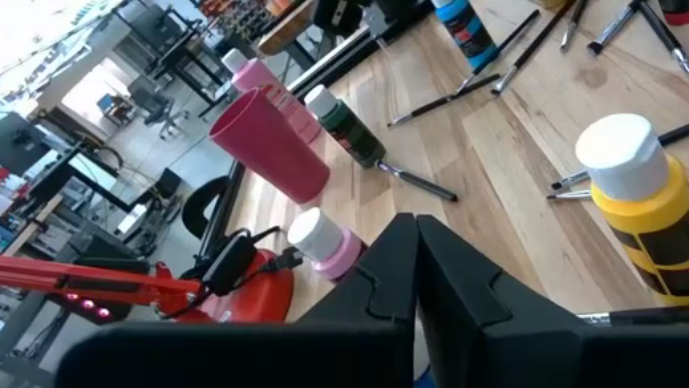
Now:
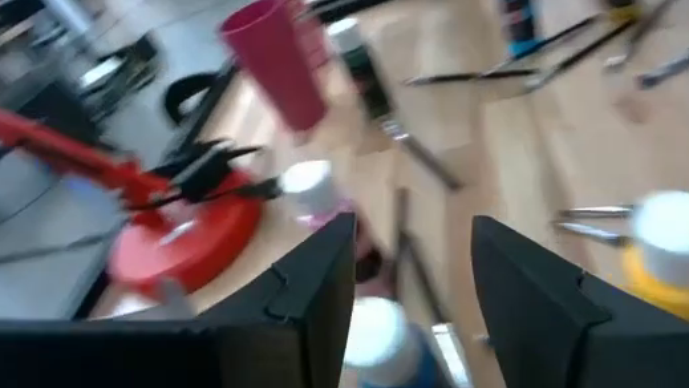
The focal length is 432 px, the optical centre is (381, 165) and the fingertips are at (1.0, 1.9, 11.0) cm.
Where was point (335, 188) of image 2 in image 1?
[332, 225]
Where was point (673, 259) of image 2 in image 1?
[620, 173]
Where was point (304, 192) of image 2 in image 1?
[304, 235]
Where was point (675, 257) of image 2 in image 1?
[620, 170]
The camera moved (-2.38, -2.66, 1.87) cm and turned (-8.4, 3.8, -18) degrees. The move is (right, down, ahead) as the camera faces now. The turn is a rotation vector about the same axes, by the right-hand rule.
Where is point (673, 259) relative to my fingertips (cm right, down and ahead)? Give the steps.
Match in image 1: (620, 173)
Lens distortion: small
Corrected for the turn = (620, 173) rotated by (8.4, -3.8, 18) degrees = (580, 178)
Shift in x = 580 - 673 = -93 px
Pixels from centre = 580 - 381 = 199 px
Depth = (focal length * move right - pixels from centre * move ahead) / shift = (432 * (-2.38) - 199 * 1.87) / (-93) = (-1028.16 - 372.13) / (-93) = -1400.29 / (-93) = 15.1 cm
Right of the camera: about 10.4 cm
Down from the camera: about 3.3 cm
Offset = (right, down, depth) - fingertips = (10.4, 3.3, 15.1) - (1.0, 1.9, 11.0) = (9.4, 1.4, 4.1) cm
Would closing now pinch that exact spot? no
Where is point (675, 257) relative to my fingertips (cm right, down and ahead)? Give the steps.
Match in image 1: (620, 170)
Lens distortion: small
Corrected for the turn = (620, 170) rotated by (8.4, -3.8, 18) degrees = (581, 175)
Shift in x = 581 - 675 = -94 px
Pixels from centre = 581 - 381 = 200 px
Depth = (focal length * move right - pixels from centre * move ahead) / shift = (432 * (-2.38) - 200 * 1.87) / (-94) = (-1028.16 - 374) / (-94) = -1402.16 / (-94) = 14.9 cm
Right of the camera: about 10.3 cm
Down from the camera: about 3.2 cm
Offset = (right, down, depth) - fingertips = (10.3, 3.2, 14.9) - (1.0, 1.9, 11.0) = (9.3, 1.3, 3.9) cm
Would closing now pinch that exact spot? no
